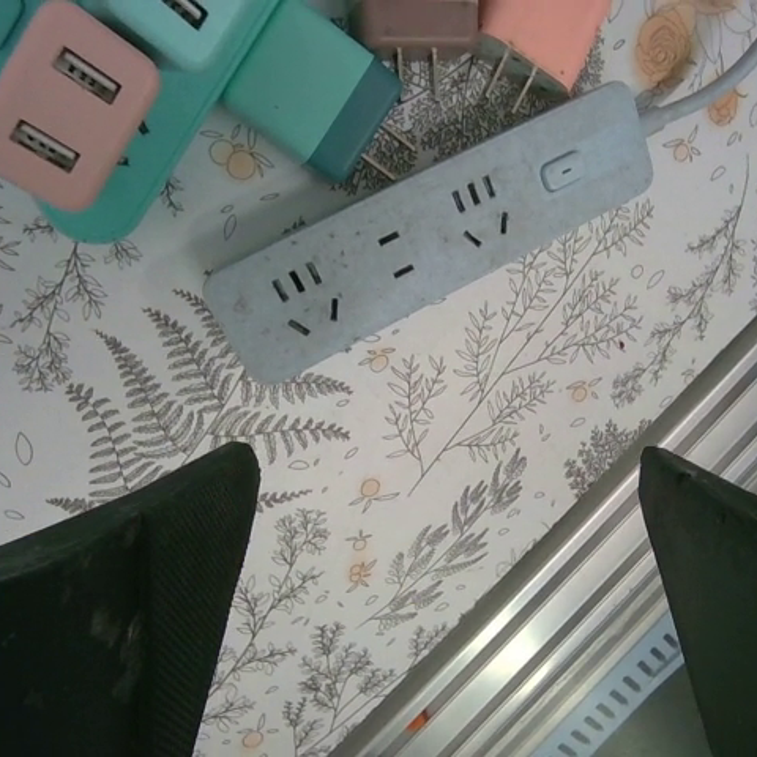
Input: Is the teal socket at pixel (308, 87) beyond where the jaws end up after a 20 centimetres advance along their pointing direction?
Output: No.
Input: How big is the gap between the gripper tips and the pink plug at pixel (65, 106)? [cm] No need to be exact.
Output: ~11 centimetres.
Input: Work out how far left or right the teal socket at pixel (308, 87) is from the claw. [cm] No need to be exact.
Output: Left 4 centimetres.
